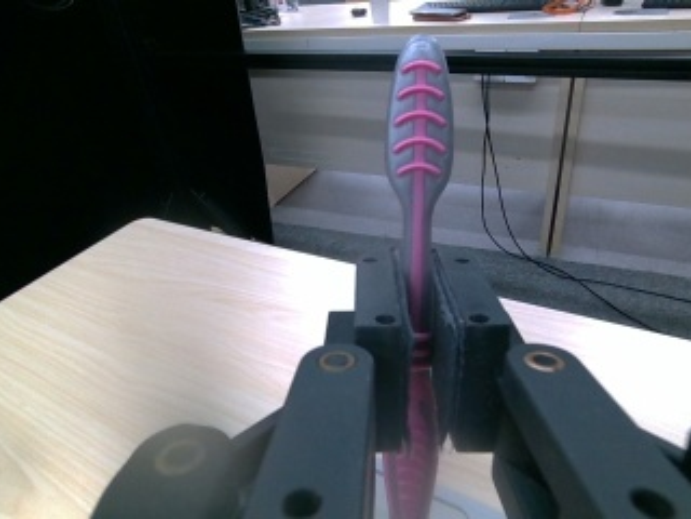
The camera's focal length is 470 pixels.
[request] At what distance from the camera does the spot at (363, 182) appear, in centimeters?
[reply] 207.3 centimeters
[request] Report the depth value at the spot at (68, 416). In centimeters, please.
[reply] 43.1 centimeters
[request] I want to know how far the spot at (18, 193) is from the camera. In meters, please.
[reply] 1.102 meters
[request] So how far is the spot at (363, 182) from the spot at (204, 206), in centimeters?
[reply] 78.4 centimeters
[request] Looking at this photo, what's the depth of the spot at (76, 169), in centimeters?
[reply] 120.5 centimeters
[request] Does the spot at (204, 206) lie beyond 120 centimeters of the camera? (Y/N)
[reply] Y
